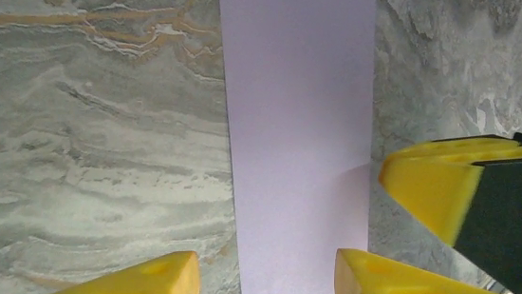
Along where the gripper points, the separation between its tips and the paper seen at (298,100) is 0.10 m.
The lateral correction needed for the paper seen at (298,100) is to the right.
